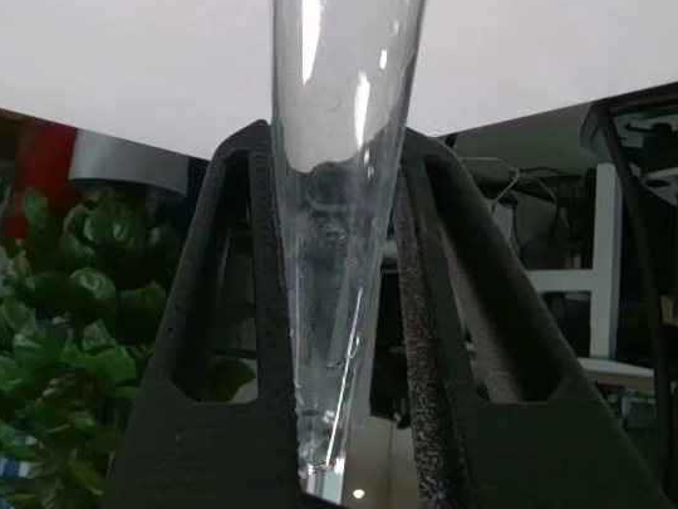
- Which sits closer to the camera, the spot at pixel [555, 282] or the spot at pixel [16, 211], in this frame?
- The spot at pixel [16, 211]
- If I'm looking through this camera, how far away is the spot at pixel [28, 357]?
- 2.19 metres
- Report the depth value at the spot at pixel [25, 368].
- 2.21 metres
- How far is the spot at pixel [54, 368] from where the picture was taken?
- 2.21 metres
